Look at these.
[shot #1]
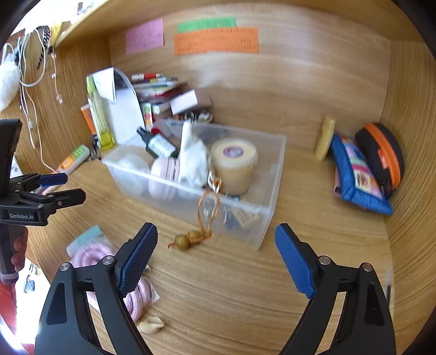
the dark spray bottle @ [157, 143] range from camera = 0.262 meters
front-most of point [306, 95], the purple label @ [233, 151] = the purple label @ [233, 151]
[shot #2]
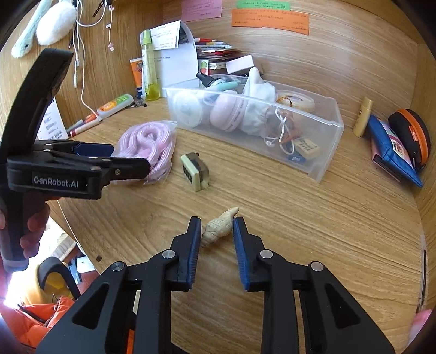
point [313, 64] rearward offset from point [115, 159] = 0.168 meters
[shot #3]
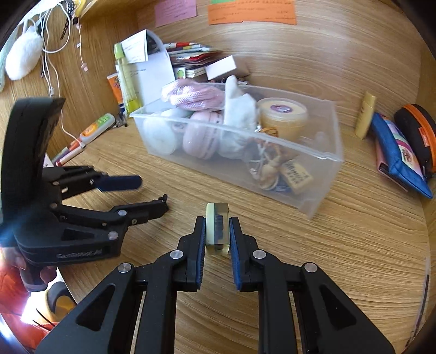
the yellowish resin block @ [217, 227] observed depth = 0.112 meters
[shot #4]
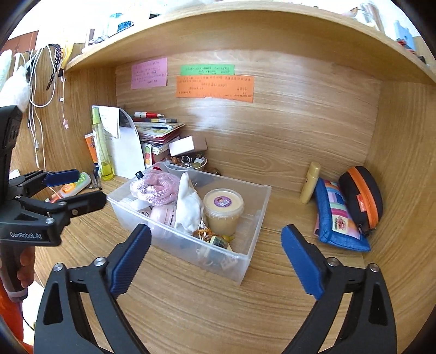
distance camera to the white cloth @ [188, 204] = 0.246 meters
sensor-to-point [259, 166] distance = 0.430 meters
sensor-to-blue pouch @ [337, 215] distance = 0.246 meters
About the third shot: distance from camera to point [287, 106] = 0.192 meters
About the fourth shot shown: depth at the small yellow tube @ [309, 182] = 0.347 meters
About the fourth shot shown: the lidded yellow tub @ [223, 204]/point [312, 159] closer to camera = the lidded yellow tub @ [223, 204]
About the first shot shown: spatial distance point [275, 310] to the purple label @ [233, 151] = 0.214 meters
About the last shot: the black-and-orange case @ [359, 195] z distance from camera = 0.226 meters
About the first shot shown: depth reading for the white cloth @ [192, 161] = 0.208 meters
